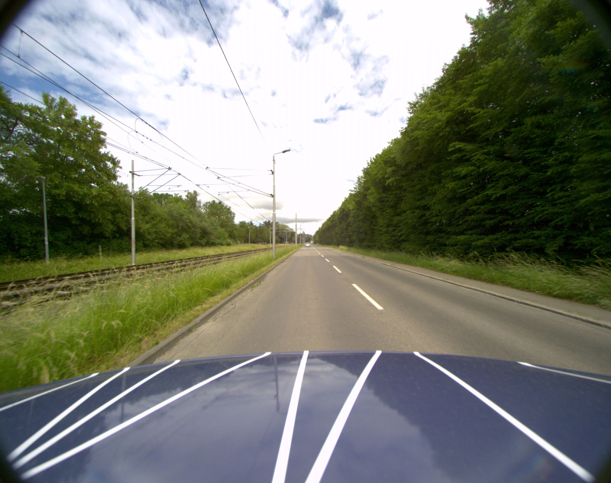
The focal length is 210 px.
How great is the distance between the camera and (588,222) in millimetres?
7456

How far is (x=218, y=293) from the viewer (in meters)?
6.54

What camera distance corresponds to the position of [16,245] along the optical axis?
15.5m

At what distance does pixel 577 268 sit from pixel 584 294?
12.7 ft

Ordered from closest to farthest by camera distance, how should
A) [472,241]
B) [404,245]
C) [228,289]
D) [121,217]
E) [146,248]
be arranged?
[228,289] < [472,241] < [404,245] < [121,217] < [146,248]

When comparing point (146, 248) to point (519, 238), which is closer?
point (519, 238)

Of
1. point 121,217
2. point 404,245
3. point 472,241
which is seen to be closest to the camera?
point 472,241

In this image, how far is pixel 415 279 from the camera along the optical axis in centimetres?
987

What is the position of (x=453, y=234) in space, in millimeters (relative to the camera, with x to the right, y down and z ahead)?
(9285, -615, 13555)

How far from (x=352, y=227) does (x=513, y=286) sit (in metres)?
40.0

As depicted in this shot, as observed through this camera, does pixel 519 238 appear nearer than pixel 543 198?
No

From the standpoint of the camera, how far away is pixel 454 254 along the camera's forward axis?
14.0 m

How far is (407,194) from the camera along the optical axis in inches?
738

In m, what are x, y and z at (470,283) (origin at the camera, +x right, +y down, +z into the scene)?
(6.93, 1.65, 9.05)

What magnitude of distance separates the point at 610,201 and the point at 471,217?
624 centimetres

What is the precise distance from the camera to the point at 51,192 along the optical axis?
15810 mm

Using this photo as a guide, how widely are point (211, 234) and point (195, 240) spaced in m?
9.87

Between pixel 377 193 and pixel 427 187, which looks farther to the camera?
pixel 377 193

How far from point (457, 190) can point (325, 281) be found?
9012 mm

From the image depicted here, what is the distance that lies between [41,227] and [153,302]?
2258cm

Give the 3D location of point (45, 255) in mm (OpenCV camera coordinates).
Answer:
(-20352, 898, 16702)

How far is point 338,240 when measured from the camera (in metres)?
65.8

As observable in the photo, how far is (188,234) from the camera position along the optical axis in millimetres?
36165
